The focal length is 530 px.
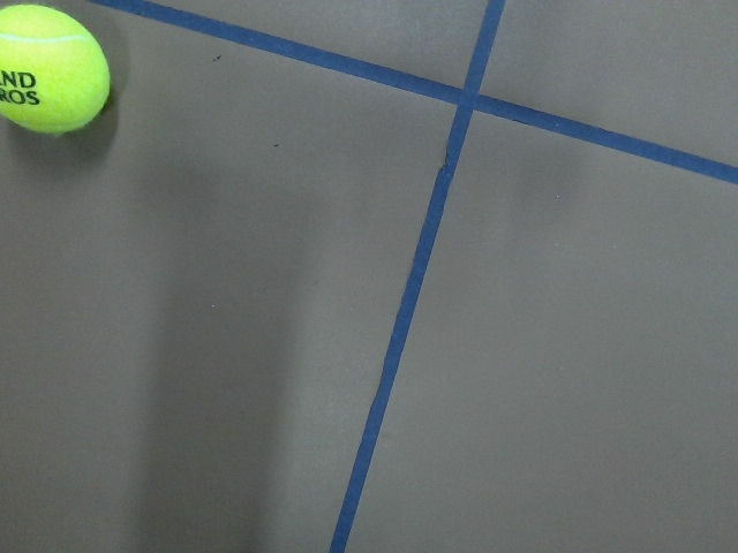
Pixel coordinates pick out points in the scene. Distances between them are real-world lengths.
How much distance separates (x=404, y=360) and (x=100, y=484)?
8.75 inches

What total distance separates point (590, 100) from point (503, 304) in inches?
5.52

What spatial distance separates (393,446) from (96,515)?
0.21 meters

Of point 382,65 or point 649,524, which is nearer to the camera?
point 382,65

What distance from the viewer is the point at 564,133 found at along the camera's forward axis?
338 mm

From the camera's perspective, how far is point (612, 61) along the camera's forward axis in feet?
1.10

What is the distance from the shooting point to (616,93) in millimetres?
336

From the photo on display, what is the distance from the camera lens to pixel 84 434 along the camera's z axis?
0.36 m

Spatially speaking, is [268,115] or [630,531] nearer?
[268,115]

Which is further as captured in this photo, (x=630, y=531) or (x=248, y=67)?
(x=630, y=531)

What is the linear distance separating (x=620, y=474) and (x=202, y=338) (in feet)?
0.96

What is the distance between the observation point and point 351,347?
1.152ft

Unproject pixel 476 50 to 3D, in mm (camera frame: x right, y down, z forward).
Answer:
(67, -141, 334)

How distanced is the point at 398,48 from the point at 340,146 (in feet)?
0.23

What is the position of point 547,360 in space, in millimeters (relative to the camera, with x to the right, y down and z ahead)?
(116, 56, 351)

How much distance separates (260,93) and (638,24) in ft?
0.79

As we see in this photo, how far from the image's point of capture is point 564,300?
1.140 ft

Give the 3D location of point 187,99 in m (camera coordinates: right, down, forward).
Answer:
(-0.116, -0.111, 0.338)

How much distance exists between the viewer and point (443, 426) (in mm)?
355

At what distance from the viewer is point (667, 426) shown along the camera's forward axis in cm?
35.4

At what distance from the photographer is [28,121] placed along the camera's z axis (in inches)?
11.62
